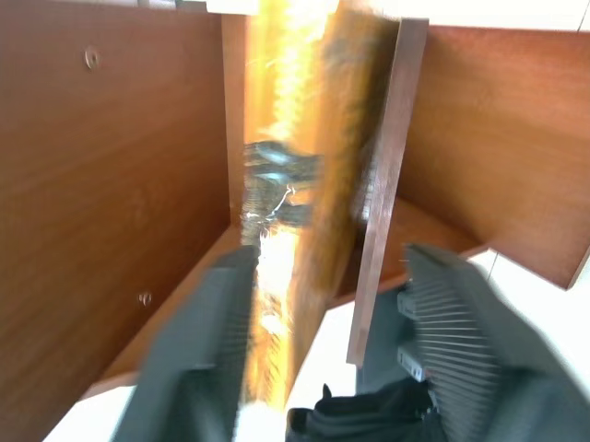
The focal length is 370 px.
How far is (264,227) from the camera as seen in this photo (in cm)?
13.4

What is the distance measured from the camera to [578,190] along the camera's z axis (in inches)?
9.02

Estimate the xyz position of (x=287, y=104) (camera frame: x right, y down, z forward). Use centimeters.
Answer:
(-0.3, -3.9, 12.1)

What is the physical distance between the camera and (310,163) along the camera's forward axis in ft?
0.420

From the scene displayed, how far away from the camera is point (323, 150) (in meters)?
0.135

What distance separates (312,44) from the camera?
11.4 centimetres

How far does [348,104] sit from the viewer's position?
0.141 meters

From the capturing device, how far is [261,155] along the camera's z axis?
5.02 inches

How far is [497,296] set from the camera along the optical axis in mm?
75

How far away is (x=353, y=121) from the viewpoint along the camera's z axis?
0.468 ft
